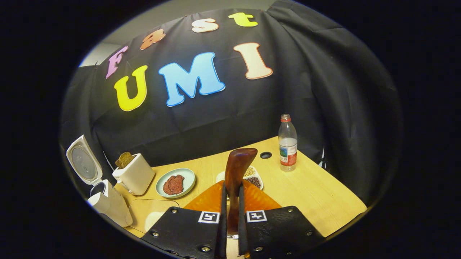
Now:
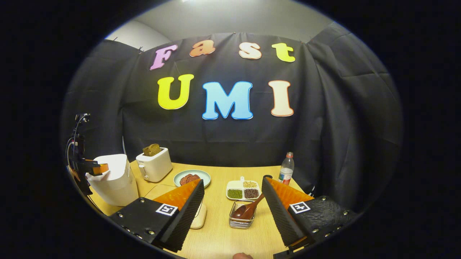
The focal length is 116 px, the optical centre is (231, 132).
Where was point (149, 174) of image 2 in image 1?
[130, 188]
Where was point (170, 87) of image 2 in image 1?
[127, 86]
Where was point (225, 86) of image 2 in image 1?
[184, 64]
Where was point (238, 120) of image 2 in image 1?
[209, 95]
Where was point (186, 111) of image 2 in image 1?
[149, 105]
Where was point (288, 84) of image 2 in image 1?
[256, 45]
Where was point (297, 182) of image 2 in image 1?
[305, 153]
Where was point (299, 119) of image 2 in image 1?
[281, 78]
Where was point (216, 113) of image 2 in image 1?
[181, 95]
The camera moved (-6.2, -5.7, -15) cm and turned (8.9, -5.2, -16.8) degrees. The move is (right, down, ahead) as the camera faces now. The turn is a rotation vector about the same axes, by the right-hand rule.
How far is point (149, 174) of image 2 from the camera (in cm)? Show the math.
Match in image 1: (130, 188)
Lens distortion: too large to triangulate
Estimated depth ≈ 45.7 cm
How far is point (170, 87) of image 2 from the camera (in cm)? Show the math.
Match in image 1: (127, 86)
Lens distortion: too large to triangulate
Estimated depth ≈ 76.1 cm
